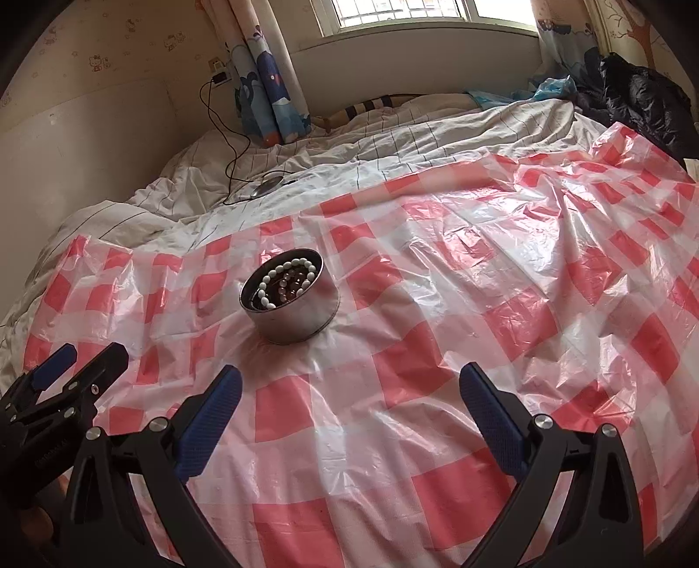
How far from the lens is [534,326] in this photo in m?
0.19

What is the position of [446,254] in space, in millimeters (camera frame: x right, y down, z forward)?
(102, -41, 274)

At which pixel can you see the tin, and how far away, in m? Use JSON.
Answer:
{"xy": [291, 316], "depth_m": 0.242}

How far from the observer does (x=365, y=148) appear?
672mm

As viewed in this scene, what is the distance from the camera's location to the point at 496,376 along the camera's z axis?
17.0cm

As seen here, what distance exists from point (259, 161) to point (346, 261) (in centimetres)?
66.1

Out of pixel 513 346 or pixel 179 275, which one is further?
pixel 179 275

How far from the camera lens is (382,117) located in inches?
29.46

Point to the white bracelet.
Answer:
[285,279]

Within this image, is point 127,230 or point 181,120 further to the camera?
point 181,120

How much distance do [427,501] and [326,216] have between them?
15.80 inches

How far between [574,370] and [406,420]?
0.14m

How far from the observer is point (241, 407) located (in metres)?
0.21

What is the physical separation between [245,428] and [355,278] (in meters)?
0.19

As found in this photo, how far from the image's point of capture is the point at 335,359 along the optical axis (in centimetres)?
22.6

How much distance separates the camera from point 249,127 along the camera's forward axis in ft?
2.71

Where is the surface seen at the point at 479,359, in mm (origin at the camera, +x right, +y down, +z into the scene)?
(98, 51, 184)

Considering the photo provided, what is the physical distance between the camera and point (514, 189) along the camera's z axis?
13.23 inches

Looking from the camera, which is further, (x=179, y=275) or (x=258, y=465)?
(x=179, y=275)
